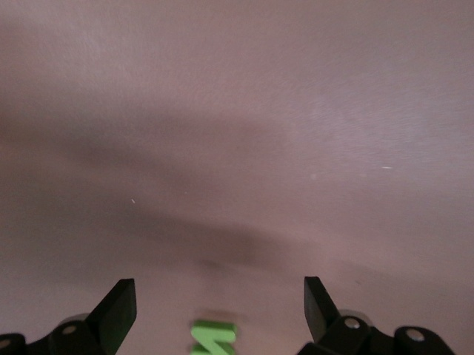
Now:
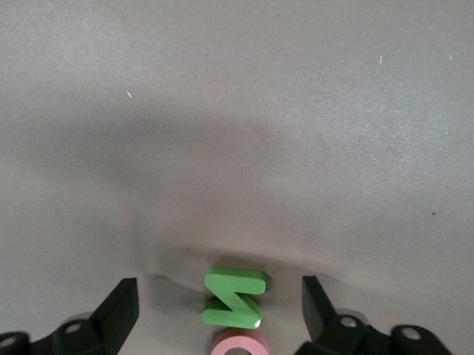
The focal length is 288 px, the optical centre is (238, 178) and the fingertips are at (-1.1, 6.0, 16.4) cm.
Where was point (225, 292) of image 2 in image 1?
[206, 339]
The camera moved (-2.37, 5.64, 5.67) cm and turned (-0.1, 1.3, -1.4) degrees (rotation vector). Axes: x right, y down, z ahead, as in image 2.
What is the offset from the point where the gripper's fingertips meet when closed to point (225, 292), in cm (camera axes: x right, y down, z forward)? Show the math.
Match in image 1: (206, 339)
Lens distortion: small
Without the rotation = (206, 339) rotated by (0.1, -1.3, 1.4) degrees = (195, 338)
Disparity in y = 338 − 292 = 46 px
Pixels from centre = 338 − 178 = 160 px
Depth = (focal length × move down − pixels from centre × move ahead) / disparity = (288 × 5.64 − 160 × 5.67) / 46 = (1624.32 − 907.2) / 46 = 717.12 / 46 = 15.6 cm
Right of the camera = (x − centre x) × depth / focal length = (225 − 238) × 15.6 / 288 = -0.7 cm
Down from the camera = (y − centre y) × depth / focal length = (292 − 178) × 15.6 / 288 = 6.2 cm
From the fingertips = (right, down, depth) − fingertips = (-0.7, 6.2, 15.6) − (-1.1, 6.0, 16.4) = (0.4, 0.2, -0.8) cm
Would closing now pinch that exact spot? yes
